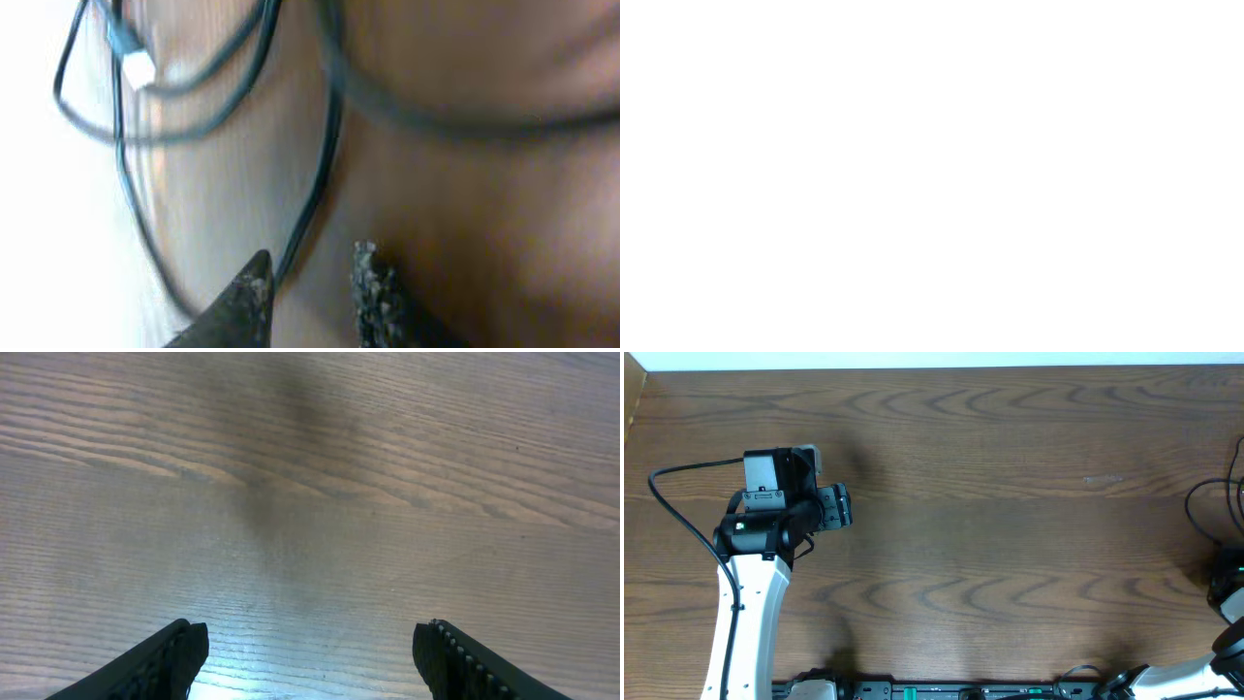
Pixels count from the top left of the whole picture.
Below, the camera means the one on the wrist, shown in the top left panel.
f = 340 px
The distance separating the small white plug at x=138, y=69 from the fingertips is 16.5 cm.
